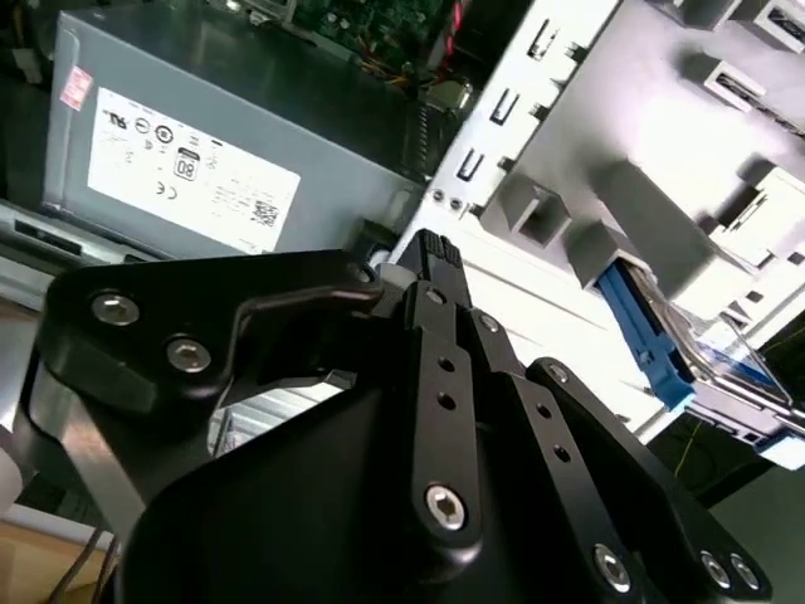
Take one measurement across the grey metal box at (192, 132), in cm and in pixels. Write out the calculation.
Real size ~ 13.8 cm
Edge pixels: (50, 122), (404, 147)
Size in pixels = sqrt((404 - 50)**2 + (147 - 122)**2) = 355 px
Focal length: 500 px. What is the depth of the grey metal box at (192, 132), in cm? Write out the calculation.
Distance from the camera = focal length * real size / size in pixels = 500 * 13.8 / 355 = 19.4 cm
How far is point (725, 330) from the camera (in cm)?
32.4
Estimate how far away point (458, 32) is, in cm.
16.3
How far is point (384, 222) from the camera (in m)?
0.202
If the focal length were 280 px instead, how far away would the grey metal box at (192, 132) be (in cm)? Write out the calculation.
Distance from the camera = focal length * real size / size in pixels = 280 * 13.8 / 355 = 10.9 cm
